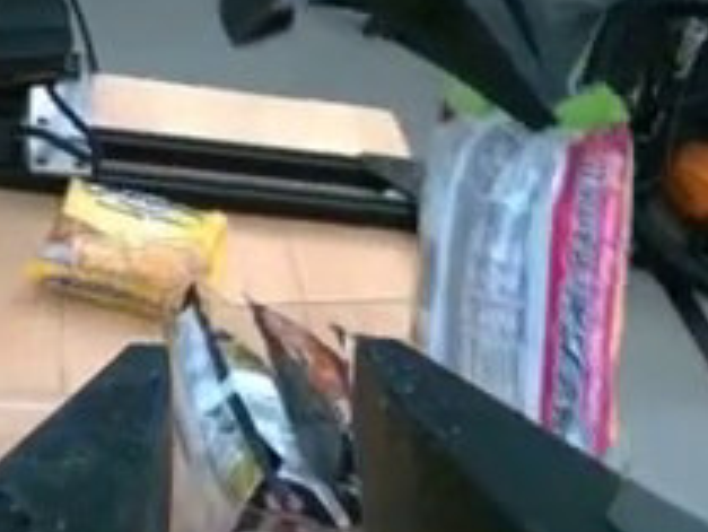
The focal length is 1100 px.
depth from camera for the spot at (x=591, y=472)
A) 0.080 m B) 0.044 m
A)
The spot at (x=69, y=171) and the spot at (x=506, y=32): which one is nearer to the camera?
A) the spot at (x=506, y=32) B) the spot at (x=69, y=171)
A)
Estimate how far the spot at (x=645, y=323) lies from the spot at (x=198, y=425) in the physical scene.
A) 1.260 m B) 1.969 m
B)
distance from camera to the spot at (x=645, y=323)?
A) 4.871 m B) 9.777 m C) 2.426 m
C)
